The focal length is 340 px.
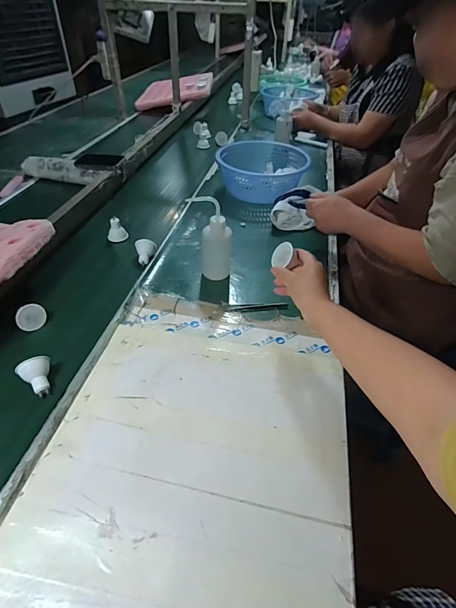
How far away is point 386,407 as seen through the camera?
0.376 metres

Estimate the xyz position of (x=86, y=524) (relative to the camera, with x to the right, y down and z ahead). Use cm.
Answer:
(-16.4, 25.6, 39.6)

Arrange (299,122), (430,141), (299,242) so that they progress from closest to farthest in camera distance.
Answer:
(430,141) < (299,242) < (299,122)

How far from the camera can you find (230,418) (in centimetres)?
50.5

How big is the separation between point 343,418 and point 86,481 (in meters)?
0.360

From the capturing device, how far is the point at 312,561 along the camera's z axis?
0.378m

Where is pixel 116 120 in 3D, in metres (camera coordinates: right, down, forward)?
(-0.537, -0.884, 1.646)

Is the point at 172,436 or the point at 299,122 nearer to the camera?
the point at 172,436

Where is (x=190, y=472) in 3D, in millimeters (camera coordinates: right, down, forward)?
(-48, 217, 442)

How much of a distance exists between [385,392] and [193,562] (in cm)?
28.0

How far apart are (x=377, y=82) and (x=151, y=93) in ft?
3.772

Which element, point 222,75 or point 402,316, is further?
point 222,75

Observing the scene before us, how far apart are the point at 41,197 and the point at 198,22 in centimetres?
98.4

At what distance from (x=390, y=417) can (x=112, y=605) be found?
0.347m

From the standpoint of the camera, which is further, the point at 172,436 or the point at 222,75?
the point at 222,75

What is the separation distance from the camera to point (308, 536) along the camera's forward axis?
0.395m

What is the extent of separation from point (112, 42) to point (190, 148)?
1.945 feet

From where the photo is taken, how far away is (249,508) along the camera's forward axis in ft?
1.365

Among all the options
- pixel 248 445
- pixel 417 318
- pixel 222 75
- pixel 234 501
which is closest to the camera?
pixel 234 501

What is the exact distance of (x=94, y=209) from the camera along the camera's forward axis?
905 millimetres

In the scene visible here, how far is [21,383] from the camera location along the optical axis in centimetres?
53.2

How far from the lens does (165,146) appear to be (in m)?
1.444

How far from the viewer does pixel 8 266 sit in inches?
23.38
